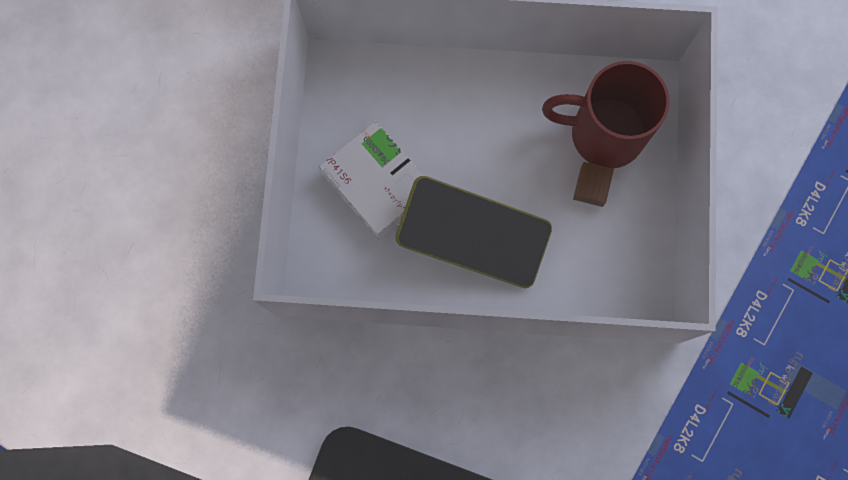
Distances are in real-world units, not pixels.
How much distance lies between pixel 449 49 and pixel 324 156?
17.4 centimetres

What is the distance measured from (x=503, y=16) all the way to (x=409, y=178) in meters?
0.181

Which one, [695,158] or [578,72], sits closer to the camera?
[695,158]

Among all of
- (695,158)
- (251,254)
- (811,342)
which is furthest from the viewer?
(811,342)

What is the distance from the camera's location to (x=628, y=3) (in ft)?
2.836

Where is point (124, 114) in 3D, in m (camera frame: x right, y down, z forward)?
(-0.312, -0.131, 0.975)

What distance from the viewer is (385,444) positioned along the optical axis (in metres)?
0.896

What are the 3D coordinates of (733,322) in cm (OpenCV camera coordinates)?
(56.4, 15.0, 170.4)

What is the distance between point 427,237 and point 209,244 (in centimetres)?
22.7

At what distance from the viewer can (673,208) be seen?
94.6 cm

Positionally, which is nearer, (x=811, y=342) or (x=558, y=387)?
(x=558, y=387)

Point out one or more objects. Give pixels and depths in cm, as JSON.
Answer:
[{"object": "phone", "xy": [473, 232], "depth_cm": 90.5}, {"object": "mug", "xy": [619, 109], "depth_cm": 96.3}]

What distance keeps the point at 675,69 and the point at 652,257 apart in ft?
0.662

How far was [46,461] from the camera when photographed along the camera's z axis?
606 millimetres

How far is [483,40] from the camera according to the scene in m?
0.959

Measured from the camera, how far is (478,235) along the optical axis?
0.906 meters

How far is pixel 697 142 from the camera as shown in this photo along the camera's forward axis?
0.881 metres

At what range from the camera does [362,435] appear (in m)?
0.898
